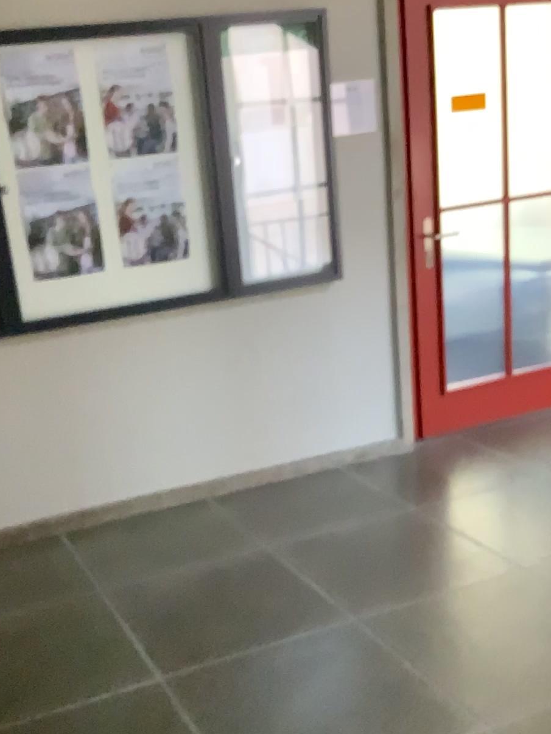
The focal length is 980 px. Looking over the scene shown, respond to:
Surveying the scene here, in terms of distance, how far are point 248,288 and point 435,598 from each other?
1.65m

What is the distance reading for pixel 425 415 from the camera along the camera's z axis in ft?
16.0

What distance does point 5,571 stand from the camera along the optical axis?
12.2ft

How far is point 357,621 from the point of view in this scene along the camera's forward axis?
10.4 ft

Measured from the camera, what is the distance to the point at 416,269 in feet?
15.5

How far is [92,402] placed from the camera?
414 centimetres

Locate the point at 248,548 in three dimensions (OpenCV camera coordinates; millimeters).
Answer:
(-107, 706, 3794)

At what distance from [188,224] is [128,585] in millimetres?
1545

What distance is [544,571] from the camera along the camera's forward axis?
3.40 m

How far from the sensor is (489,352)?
5.07m

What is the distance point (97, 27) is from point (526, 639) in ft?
8.97

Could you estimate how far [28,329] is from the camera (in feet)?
13.0

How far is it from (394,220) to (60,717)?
276cm

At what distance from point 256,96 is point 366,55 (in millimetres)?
536

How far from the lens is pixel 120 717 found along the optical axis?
272 centimetres

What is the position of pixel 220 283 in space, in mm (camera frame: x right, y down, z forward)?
(-237, -357, 4243)

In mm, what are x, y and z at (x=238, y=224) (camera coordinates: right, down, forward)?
(-159, -608, 4237)

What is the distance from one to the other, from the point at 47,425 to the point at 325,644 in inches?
64.6
